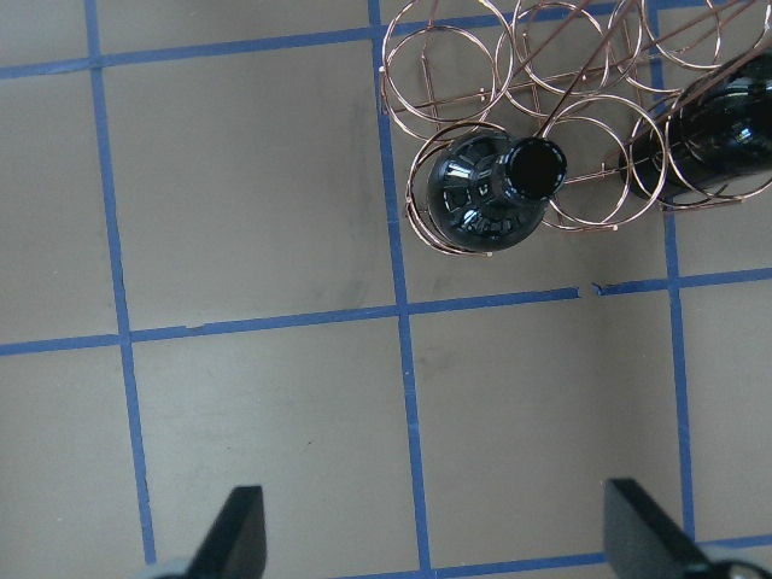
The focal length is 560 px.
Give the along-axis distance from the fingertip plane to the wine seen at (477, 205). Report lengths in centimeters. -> 14.7
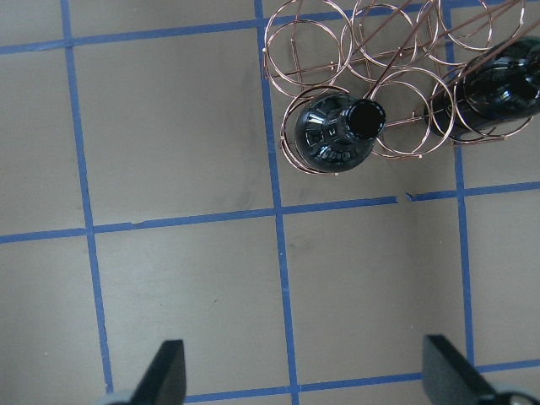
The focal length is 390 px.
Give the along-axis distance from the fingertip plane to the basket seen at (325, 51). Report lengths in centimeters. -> 35.6
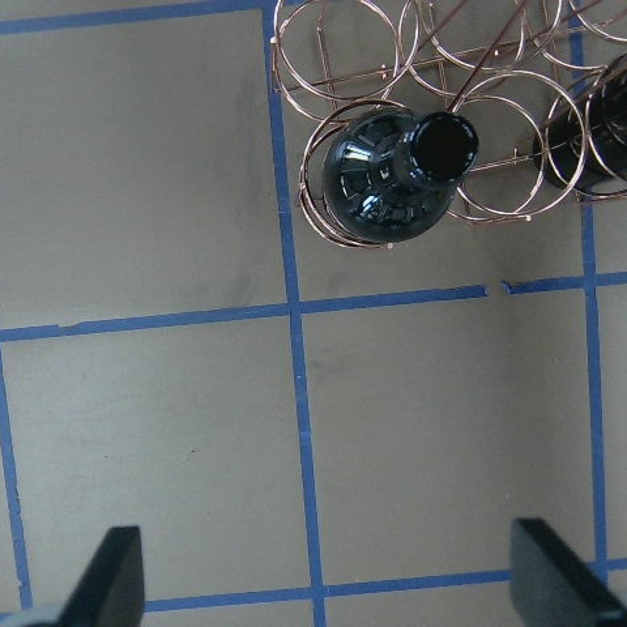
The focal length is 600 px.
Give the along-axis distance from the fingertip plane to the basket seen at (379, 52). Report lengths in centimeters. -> 33.3
